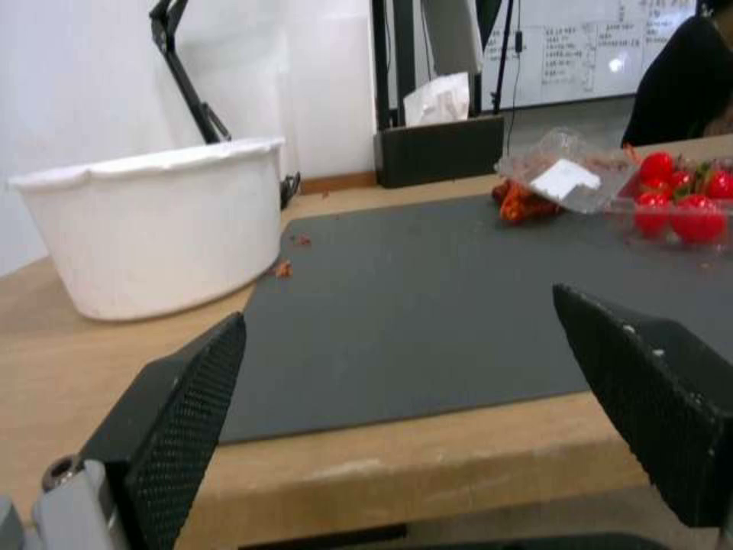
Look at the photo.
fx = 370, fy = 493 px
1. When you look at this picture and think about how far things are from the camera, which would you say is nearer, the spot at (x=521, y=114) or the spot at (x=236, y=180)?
the spot at (x=236, y=180)
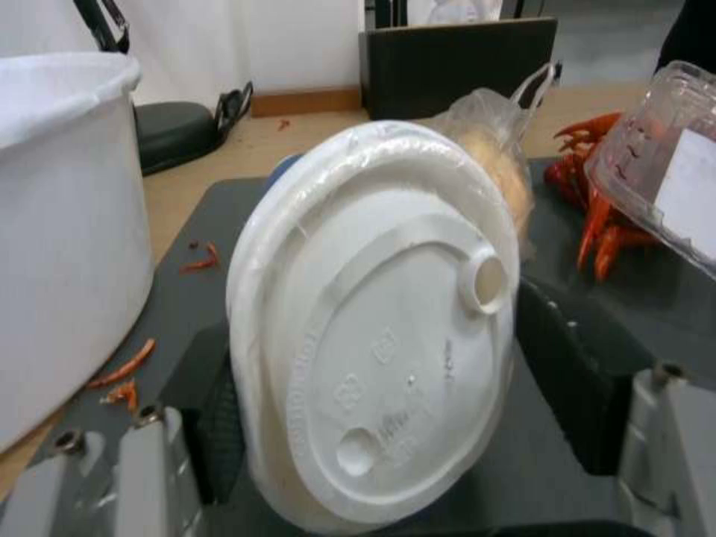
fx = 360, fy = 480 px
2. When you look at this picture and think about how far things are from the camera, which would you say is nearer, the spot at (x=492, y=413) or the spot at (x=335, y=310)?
the spot at (x=335, y=310)
